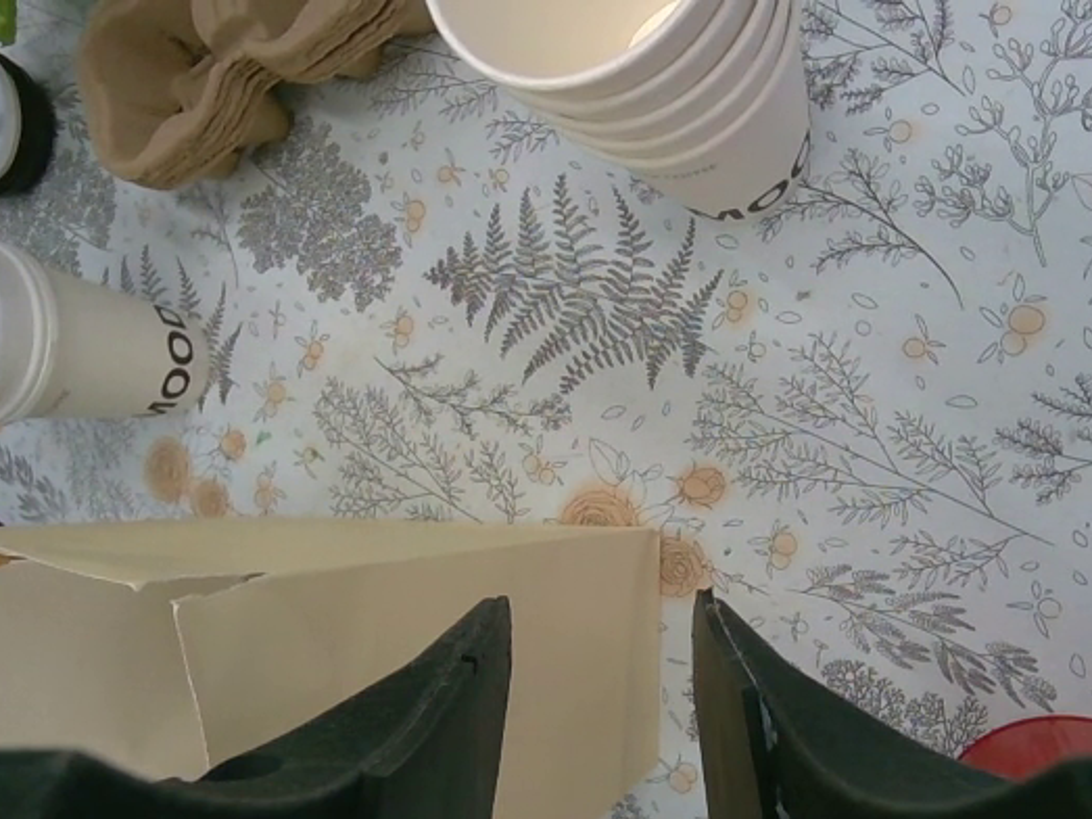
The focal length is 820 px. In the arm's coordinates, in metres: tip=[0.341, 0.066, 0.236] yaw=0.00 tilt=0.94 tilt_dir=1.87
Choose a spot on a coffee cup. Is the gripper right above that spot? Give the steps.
Coffee cup: pixel (38, 343)
Where the gripper would land: (801, 560)
Error right in the image ≈ -0.333 m
Error up in the image ≈ 0.100 m
Image right, in the arm's axes = (cos(yaw), sin(yaw)) = (cos(0.00), sin(0.00)) = (1.000, 0.000)
Image up, in the arm's axes = (-sin(yaw), cos(yaw)) = (0.000, 1.000)
Move = error right · image right + error up · image up = -0.333 · (1.000, 0.000) + 0.100 · (0.000, 1.000) = (-0.333, 0.100) m
Target = tip + move = (0.341, 0.066) + (-0.333, 0.100) = (0.008, 0.166) m
Length of the move = √((-0.333)² + 0.100²) = 0.348 m
Lined up (within 0.02 m)? 0.348 ≥ 0.02, so no
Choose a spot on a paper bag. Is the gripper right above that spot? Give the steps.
Paper bag: pixel (186, 617)
Where the gripper would land: (801, 560)
Error right in the image ≈ -0.054 m
Error up in the image ≈ 0.002 m
Image right, in the arm's axes = (cos(yaw), sin(yaw)) = (cos(0.00), sin(0.00)) = (1.000, 0.000)
Image up, in the arm's axes = (-sin(yaw), cos(yaw)) = (0.000, 1.000)
Move = error right · image right + error up · image up = -0.054 · (1.000, 0.000) + 0.002 · (0.000, 1.000) = (-0.054, 0.002) m
Target = tip + move = (0.341, 0.066) + (-0.054, 0.002) = (0.287, 0.068) m
Length of the move = √((-0.054)² + 0.002²) = 0.054 m
Lined up (within 0.02 m)? 0.054 ≥ 0.02, so no
